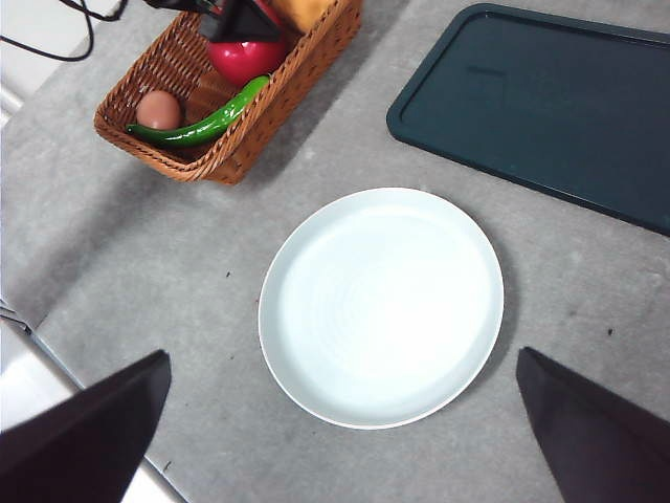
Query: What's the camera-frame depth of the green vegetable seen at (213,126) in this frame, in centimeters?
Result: 46.5 cm
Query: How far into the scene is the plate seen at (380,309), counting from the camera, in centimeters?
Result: 35.8 cm
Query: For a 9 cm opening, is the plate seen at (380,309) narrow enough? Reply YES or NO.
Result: NO
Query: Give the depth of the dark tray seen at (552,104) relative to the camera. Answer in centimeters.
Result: 38.3 cm
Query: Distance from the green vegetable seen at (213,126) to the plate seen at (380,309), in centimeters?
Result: 25.2 cm
